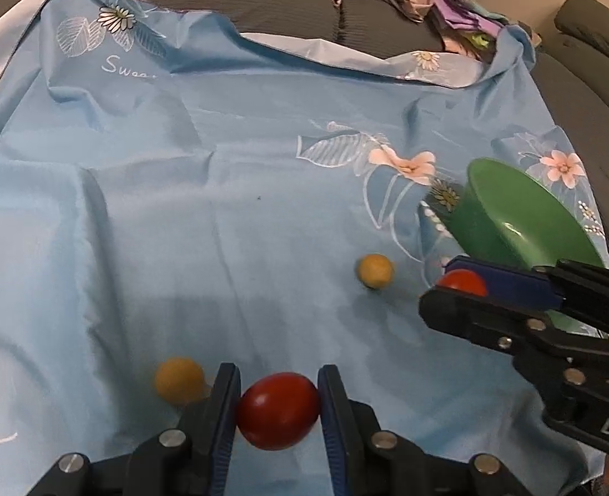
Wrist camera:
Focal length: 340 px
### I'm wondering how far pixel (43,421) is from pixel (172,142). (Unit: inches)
8.8 inches

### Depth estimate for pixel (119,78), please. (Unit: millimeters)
378 millimeters

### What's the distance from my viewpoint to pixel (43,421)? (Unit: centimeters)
11.8 centimeters

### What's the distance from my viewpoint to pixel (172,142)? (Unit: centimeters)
25.4 centimeters

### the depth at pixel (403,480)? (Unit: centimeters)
5.7 centimeters

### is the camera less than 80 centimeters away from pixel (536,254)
yes

